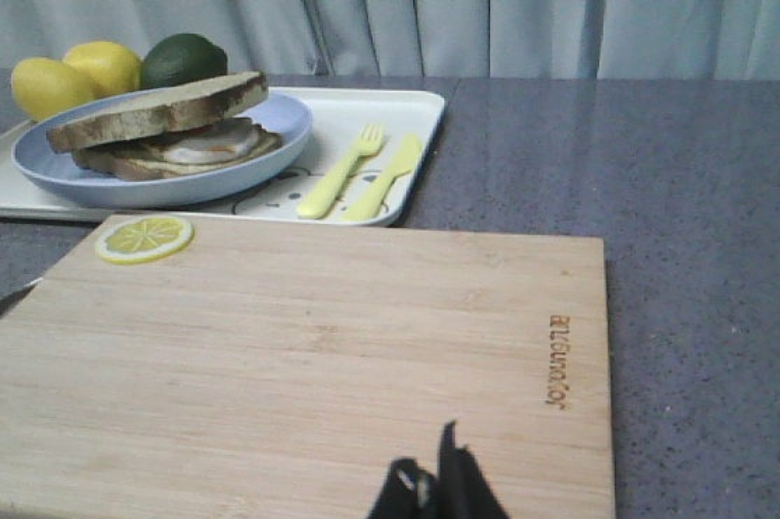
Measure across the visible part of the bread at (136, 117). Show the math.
Actual size ≈ 16.3 cm
Opposite edges: (48, 137), (267, 88)
Apparent size = √((267 − 48)² + (137 − 88)²) = 224 px
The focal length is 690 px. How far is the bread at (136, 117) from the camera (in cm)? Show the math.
Distance = focal length × actual size ÷ apparent size = 690 × 16.3 ÷ 224 = 50.2 cm
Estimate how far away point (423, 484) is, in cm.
10.0
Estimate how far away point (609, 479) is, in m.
0.274
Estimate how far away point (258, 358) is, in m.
0.343
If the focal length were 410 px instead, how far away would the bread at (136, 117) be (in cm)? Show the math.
Distance = focal length × actual size ÷ apparent size = 410 × 16.3 ÷ 224 = 29.8 cm
